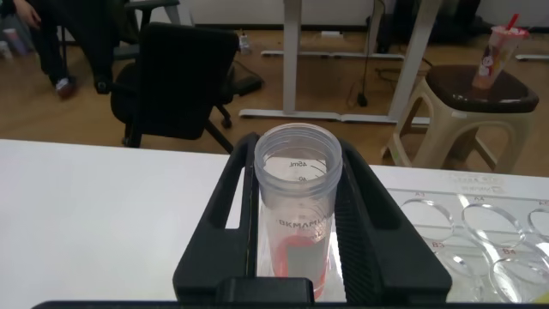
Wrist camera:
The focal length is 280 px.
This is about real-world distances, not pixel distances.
Distance from the point at <73, 127> to the point at <64, 233>?
1703 mm
Check which of the point at <455, 93> and the point at <64, 233> is farther from the camera.
the point at <455, 93>
Less than 100 mm between the lens and the point at <454, 226>? Return a boolean.
false
Checking: how far is the point at <19, 66> from my camera right now?
2281 mm
